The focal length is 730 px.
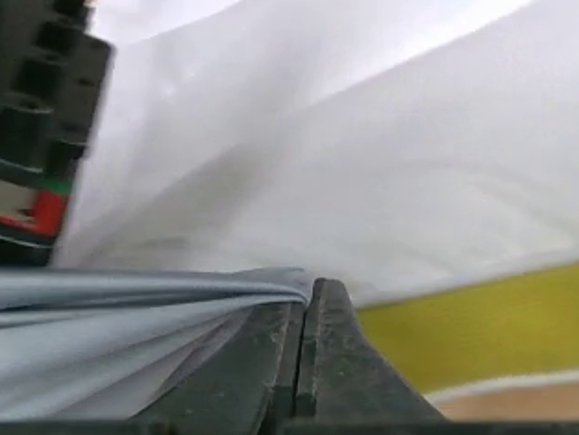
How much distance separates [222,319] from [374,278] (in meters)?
0.04

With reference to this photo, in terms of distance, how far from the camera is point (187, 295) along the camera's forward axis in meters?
0.15

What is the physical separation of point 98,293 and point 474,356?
0.09 metres

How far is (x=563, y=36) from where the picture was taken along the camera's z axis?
0.19 metres

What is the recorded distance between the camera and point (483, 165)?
177 mm

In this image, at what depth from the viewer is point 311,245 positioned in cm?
18.5

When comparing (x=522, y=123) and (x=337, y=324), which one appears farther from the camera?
(x=522, y=123)

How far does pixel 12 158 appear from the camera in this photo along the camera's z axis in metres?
0.12

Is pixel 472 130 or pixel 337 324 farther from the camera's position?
pixel 472 130

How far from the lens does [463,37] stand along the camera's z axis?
0.678 feet

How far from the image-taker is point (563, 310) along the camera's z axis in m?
0.17

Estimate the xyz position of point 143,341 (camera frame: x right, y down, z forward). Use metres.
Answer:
(-0.031, 0.026, 0.156)

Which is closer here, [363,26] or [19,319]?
[19,319]

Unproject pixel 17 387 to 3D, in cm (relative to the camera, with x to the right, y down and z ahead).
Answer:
(-5.7, 3.6, 15.6)

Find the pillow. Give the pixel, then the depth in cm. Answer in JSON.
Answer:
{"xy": [522, 111], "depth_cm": 18.2}

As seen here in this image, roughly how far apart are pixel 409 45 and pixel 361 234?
68 mm

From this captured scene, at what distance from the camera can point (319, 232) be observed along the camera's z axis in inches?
7.32
